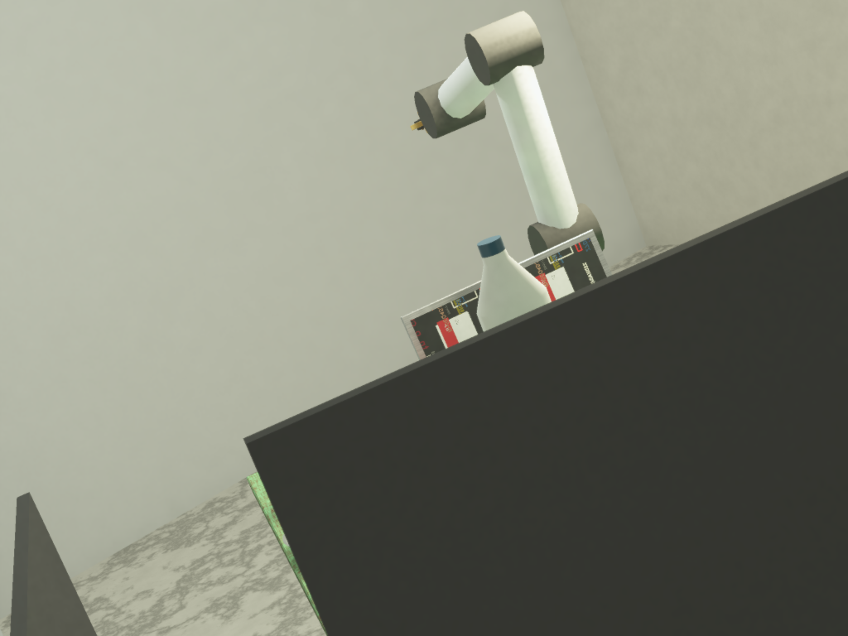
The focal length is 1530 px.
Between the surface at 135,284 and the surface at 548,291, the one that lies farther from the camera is the surface at 135,284.
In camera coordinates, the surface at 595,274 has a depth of 2.17 m.
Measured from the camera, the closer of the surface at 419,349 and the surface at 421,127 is the surface at 419,349.
